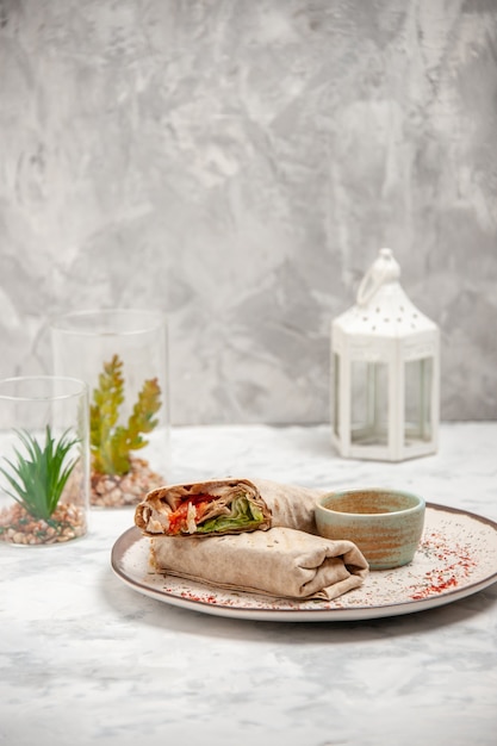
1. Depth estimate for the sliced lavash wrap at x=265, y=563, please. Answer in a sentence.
The distance from the camera to the sliced lavash wrap at x=265, y=563 is 1.18 metres.
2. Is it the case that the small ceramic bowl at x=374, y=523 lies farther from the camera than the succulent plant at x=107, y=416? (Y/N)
N
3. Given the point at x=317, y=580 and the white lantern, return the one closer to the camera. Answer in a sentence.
Between the white lantern and the point at x=317, y=580, the nearer to the camera turns out to be the point at x=317, y=580.
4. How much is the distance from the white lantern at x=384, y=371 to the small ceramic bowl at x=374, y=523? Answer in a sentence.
The white lantern at x=384, y=371 and the small ceramic bowl at x=374, y=523 sit about 0.45 metres from each other.
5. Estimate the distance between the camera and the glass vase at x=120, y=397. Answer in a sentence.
The range from the camera to the glass vase at x=120, y=397 is 1.44 metres.
